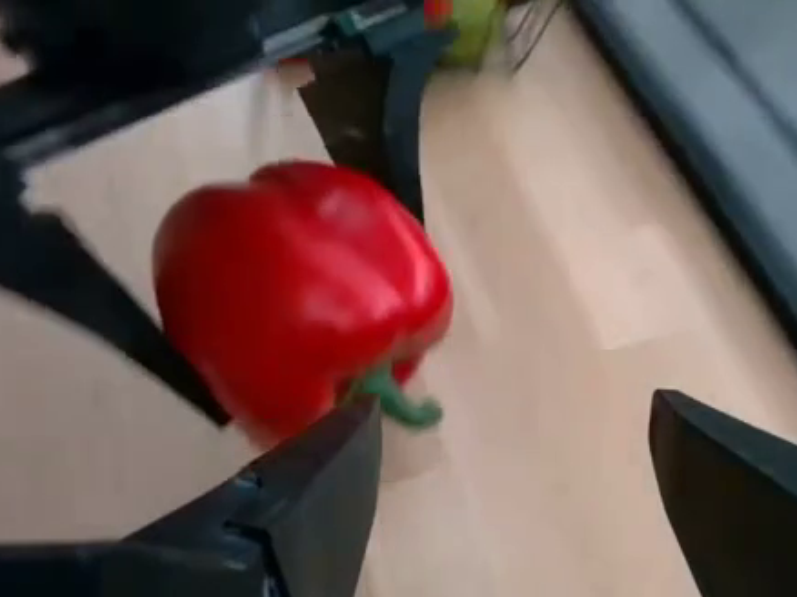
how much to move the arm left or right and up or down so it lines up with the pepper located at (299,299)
left: 4.5 centimeters, up: 1.4 centimeters
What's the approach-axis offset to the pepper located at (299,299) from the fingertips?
3.5 centimeters
